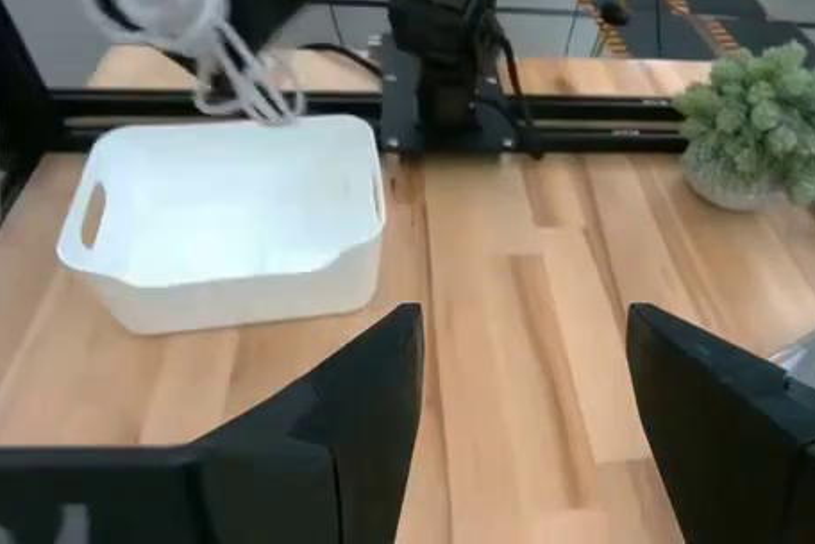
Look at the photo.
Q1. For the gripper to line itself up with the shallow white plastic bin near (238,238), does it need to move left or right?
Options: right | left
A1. left

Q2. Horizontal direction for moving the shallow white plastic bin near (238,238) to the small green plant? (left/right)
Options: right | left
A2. right

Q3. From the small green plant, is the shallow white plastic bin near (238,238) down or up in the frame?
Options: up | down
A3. down

